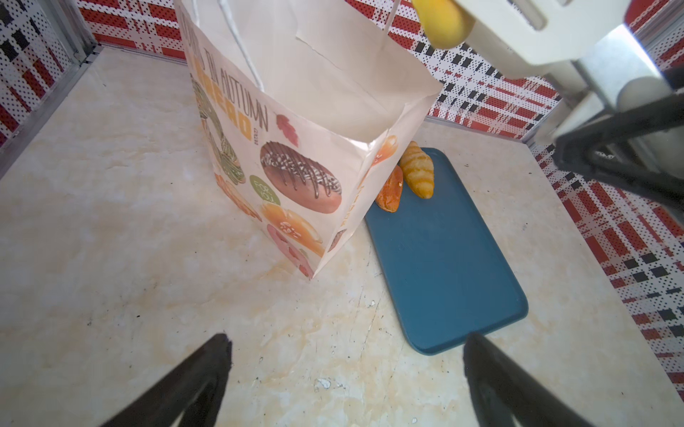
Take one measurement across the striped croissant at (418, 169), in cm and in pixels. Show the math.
Real size ≈ 6.4 cm
Edge pixels: (403, 176), (433, 164)
Size in pixels = √((433 − 403)² + (176 − 164)²) = 32 px
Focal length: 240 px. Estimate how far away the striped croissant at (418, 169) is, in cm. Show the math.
Depth = focal length × real size / size in pixels = 240 × 6.4 / 32 = 48.0 cm
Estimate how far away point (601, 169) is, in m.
0.11
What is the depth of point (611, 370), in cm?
43.7
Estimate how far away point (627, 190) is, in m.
0.11
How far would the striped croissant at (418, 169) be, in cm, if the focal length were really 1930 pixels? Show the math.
Depth = focal length × real size / size in pixels = 1930 × 6.4 / 32 = 386.0 cm
